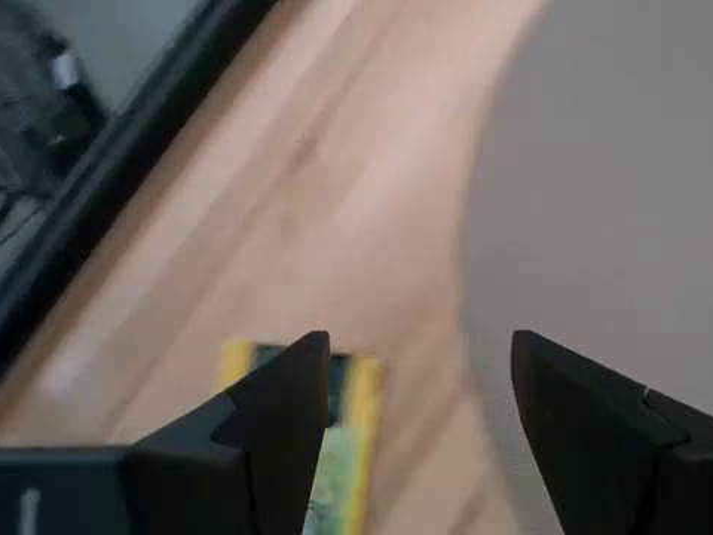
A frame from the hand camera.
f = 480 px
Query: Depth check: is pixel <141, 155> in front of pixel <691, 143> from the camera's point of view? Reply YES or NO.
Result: NO
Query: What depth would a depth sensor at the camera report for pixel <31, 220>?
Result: About 22.5 cm
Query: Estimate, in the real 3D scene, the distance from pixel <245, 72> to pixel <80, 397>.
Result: About 16.4 cm
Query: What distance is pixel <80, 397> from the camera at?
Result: About 21.0 cm
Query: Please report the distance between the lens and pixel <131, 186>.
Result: About 23.0 cm
